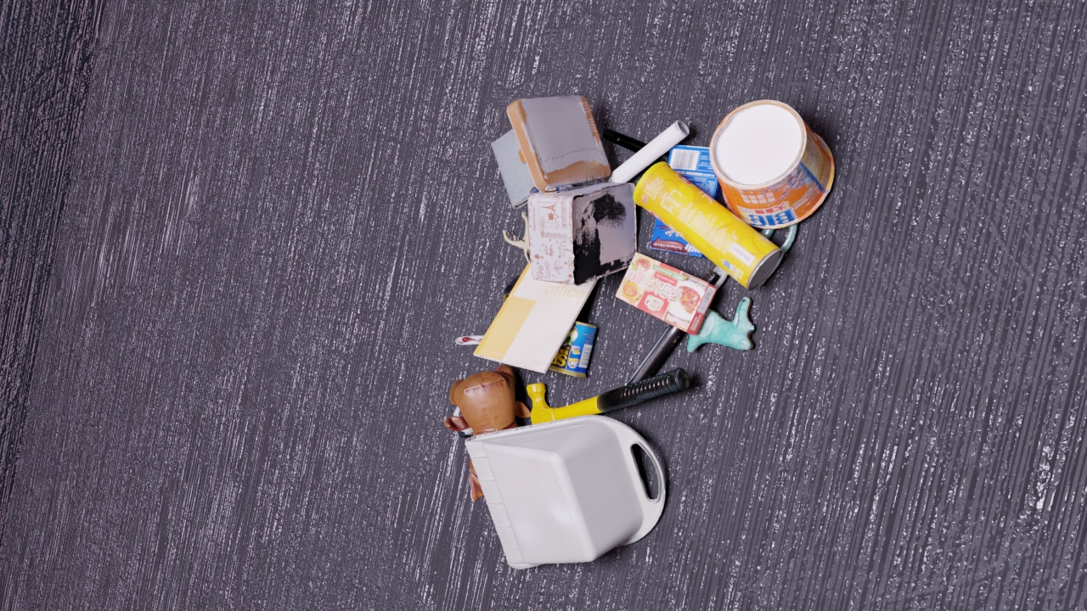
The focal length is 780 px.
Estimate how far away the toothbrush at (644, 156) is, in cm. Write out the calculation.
Opposite edges: (611, 183), (687, 124)
Real size across the line of sight ≈ 14.6 cm
Size in the image = √((687 - 611)² + (183 - 124)²) = 96 px
Depth = focal length × real size / size in the image = 780 × 14.6 / 96 = 118.6 cm
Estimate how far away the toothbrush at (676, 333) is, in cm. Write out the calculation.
Opposite edges: (720, 269), (635, 382)
Real size across the line of sight ≈ 20.6 cm
Size in the image = √((720 - 635)² + (382 - 269)²) = 141 px
Depth = focal length × real size / size in the image = 780 × 20.6 / 141 = 114.0 cm
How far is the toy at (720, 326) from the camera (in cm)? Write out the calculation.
Opposite edges: (686, 345), (754, 345)
Real size across the line of sight ≈ 9.3 cm
Size in the image = 754 - 686 = 68 px
Depth = focal length × real size / size in the image = 780 × 9.3 / 68 = 106.7 cm
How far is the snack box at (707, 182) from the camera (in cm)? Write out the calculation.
Opposite edges: (700, 146), (676, 253)
Real size across the line of sight ≈ 16.0 cm
Size in the image = √((700 - 676)² + (253 - 146)²) = 110 px
Depth = focal length × real size / size in the image = 780 × 16.0 / 110 = 113.5 cm
